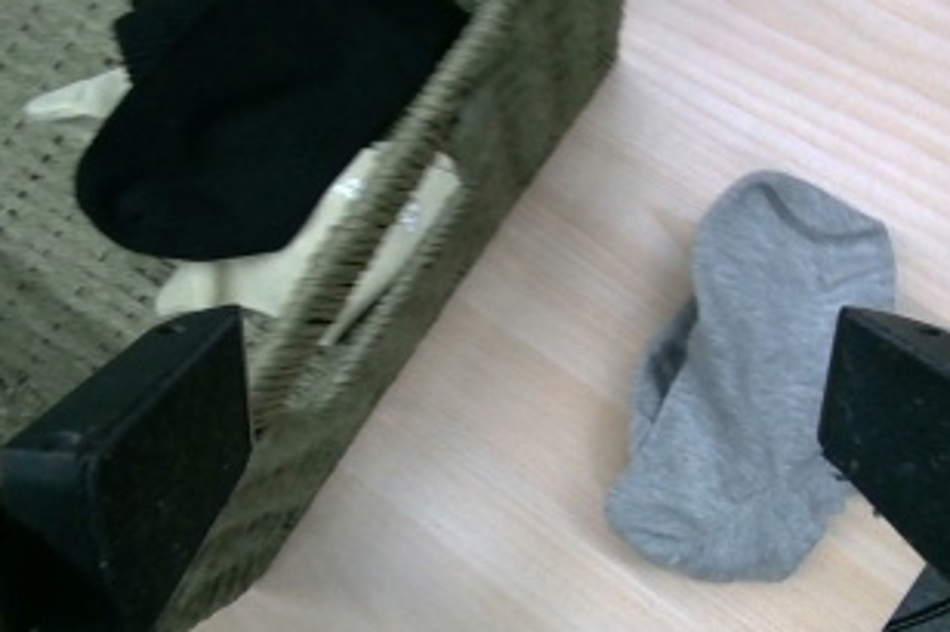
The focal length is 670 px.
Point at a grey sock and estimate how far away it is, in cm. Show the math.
Position in the image: (754, 374)
Edge pixels: (708, 581), (802, 178)
Size in pixels = sqrt((802 - 708)**2 + (581 - 178)**2) = 414 px
Actual size ~ 13.7 cm
Distance from the camera = focal length * actual size / size in pixels = 670 * 13.7 / 414 = 22.2 cm
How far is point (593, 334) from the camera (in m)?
0.255
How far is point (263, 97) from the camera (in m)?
0.251
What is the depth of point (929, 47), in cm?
24.5
